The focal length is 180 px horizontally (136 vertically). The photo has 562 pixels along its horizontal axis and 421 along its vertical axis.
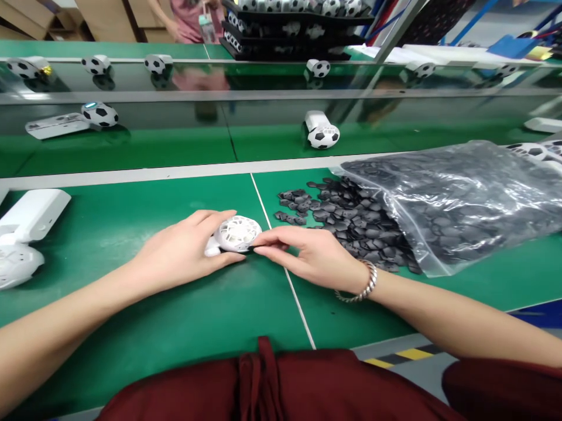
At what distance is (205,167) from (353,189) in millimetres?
277

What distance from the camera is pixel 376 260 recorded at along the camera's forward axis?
11.66 inches

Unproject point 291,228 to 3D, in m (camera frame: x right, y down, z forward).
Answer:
(0.009, 0.025, 0.195)

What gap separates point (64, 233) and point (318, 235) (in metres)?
0.351

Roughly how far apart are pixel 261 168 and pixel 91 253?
12.87 inches

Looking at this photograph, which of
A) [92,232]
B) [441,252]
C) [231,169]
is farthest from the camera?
[231,169]

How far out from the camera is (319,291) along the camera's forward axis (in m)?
0.256

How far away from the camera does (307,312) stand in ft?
0.774

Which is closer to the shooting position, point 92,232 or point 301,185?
point 92,232

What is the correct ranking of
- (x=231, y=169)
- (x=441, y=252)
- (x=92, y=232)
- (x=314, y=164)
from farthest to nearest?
1. (x=314, y=164)
2. (x=231, y=169)
3. (x=441, y=252)
4. (x=92, y=232)

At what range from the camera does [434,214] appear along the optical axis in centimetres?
31.3

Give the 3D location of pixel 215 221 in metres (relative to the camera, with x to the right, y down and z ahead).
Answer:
(-0.073, 0.016, 0.195)

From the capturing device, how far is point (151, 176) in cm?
29.3

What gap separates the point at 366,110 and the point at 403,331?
102.23 inches

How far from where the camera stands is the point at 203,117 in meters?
1.480

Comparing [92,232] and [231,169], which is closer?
[92,232]

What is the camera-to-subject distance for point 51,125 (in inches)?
10.97

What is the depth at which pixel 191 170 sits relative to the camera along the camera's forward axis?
322mm

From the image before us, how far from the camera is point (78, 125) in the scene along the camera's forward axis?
0.309 metres

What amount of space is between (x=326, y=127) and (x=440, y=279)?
0.390m

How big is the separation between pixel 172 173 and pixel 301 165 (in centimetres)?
24.8

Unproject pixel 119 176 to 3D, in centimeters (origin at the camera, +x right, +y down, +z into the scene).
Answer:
(-29.6, -8.4, 28.2)

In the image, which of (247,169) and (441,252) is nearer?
(441,252)
